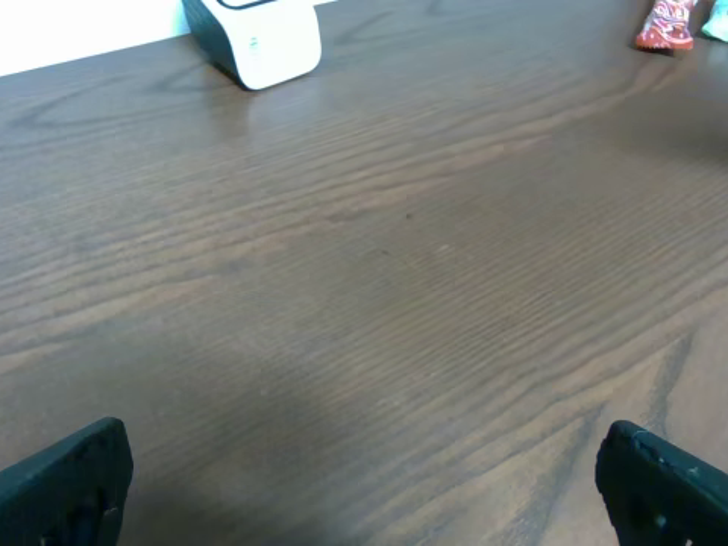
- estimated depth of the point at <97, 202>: 33.7 centimeters
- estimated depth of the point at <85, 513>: 8.7 centimeters
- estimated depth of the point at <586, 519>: 21.0 centimeters
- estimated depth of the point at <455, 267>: 30.5 centimeters
